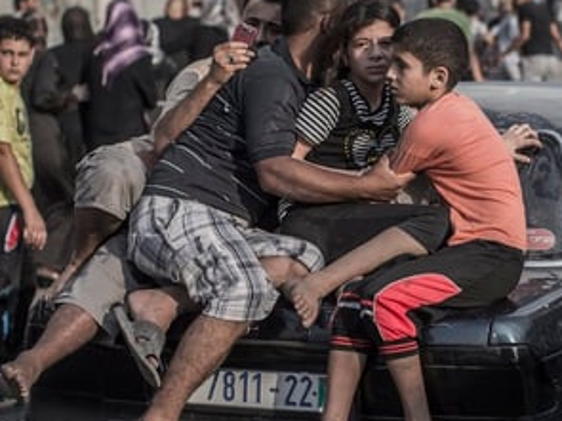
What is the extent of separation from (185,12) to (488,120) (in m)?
9.64

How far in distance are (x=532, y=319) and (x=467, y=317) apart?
18cm

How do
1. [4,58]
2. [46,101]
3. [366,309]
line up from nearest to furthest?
[366,309]
[4,58]
[46,101]

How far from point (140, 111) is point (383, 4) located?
552cm

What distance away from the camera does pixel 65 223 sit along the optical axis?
22.3ft

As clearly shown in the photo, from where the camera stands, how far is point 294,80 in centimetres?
503

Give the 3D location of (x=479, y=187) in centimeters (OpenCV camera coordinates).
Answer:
(59, -7, 484)

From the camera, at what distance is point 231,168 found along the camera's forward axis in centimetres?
512

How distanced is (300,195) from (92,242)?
0.82m

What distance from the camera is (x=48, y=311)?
5.18 metres

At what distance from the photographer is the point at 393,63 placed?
487cm

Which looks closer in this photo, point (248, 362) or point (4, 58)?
point (248, 362)

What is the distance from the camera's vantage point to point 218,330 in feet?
15.4

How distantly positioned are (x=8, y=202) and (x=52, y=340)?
3.22 m

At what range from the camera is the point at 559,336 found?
462cm

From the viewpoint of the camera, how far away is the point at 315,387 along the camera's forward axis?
4688 millimetres

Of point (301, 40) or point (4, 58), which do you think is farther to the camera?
point (4, 58)

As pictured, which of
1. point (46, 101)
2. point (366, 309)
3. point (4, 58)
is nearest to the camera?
point (366, 309)

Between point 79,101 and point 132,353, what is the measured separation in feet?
20.4

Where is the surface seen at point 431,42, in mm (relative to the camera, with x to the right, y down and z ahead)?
(447, -498, 4807)

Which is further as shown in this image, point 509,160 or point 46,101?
point 46,101

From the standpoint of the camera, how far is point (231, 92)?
16.7 feet

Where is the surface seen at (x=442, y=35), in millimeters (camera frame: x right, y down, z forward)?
(482, -522, 4817)
